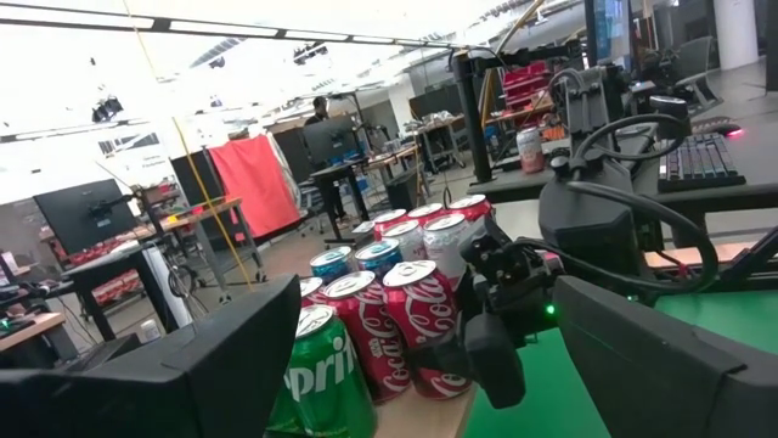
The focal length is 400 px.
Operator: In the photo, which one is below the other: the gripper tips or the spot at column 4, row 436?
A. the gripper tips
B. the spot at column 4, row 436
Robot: B. the spot at column 4, row 436
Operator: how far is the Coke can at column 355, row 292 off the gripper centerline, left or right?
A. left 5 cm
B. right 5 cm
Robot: A. left 5 cm
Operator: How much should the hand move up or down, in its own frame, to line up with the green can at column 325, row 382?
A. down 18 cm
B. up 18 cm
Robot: A. down 18 cm
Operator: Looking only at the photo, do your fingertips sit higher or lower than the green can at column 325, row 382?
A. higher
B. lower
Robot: A. higher
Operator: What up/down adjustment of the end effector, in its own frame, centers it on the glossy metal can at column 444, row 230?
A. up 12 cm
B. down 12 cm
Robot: B. down 12 cm
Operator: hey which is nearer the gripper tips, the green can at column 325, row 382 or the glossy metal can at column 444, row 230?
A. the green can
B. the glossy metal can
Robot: A. the green can
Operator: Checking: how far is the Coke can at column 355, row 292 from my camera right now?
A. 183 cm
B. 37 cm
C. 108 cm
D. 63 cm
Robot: B. 37 cm
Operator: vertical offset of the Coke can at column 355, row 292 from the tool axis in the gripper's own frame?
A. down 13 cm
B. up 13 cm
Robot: A. down 13 cm
